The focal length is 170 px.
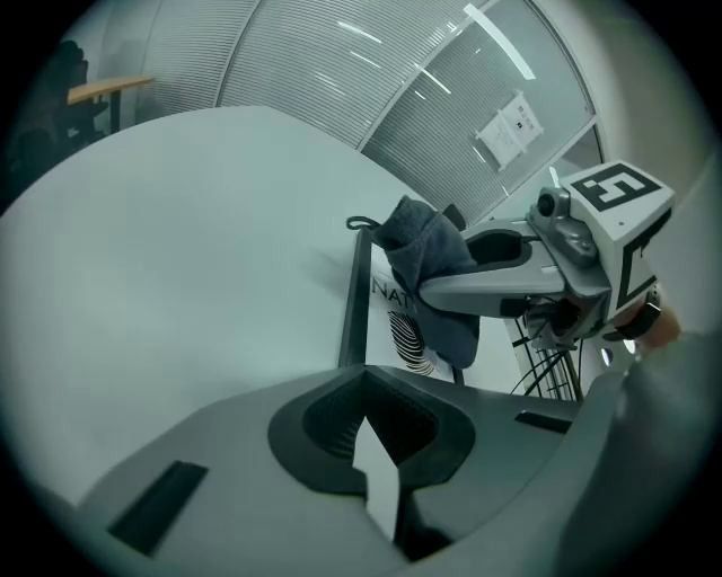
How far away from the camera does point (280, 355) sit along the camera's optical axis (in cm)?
9.3

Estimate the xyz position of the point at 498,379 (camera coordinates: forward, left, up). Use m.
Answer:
(0.244, -0.252, -0.172)

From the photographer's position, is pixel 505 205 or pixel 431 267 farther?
pixel 505 205

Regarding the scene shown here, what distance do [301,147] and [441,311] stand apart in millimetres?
400

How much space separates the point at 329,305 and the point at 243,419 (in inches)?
3.70

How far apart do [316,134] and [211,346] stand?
1.960 ft

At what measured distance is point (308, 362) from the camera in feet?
0.33

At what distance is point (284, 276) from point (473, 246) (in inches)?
6.21

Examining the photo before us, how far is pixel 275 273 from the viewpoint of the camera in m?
0.12

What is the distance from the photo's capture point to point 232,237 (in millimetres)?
112

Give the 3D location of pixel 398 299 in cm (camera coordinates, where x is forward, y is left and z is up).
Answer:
(18.0, -3.9, -1.3)

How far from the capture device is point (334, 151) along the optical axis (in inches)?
14.75

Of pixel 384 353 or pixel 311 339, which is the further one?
pixel 384 353

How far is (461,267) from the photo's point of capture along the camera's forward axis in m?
0.11

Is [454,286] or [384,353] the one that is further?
[384,353]

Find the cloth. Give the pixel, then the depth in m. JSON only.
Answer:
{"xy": [434, 277], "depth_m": 0.119}

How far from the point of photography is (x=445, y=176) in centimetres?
100.4

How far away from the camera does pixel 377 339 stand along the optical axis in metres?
0.14
